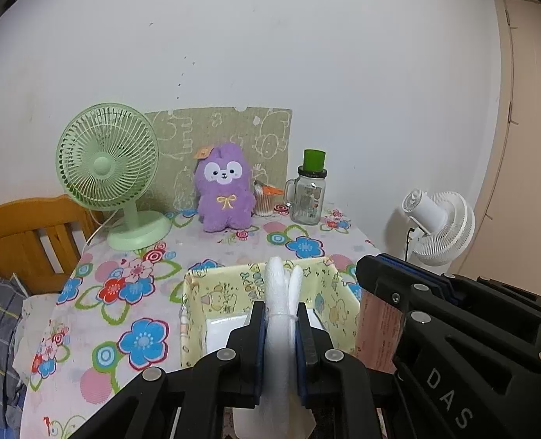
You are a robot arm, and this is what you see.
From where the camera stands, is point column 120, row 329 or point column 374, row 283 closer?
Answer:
Point column 374, row 283 is closest.
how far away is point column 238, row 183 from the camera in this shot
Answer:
Somewhere near 560 mm.
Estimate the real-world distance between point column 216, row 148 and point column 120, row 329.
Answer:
Around 468 mm, point to point.
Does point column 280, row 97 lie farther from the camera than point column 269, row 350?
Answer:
Yes
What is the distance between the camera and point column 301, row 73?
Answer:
About 563 mm.
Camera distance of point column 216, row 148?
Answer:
The camera is 588 mm from point column 216, row 148.
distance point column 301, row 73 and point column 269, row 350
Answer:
Looks like 662 mm.
